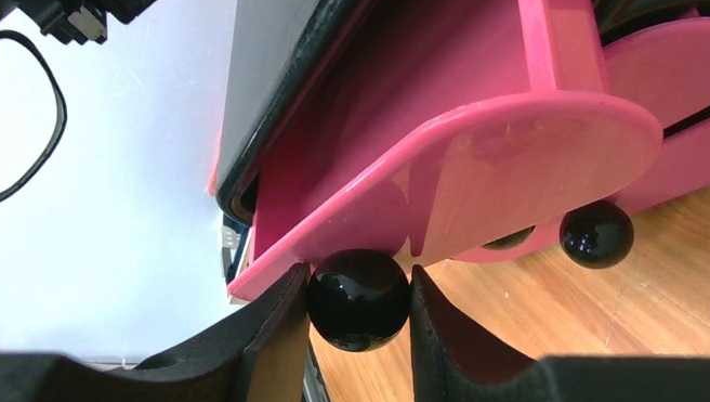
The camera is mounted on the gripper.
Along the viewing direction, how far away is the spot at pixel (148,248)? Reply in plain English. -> I'd estimate 75.4 centimetres.
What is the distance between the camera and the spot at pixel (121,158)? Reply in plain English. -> Estimated at 67.7 centimetres.
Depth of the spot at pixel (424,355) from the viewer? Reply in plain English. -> 9.1 centimetres or so.
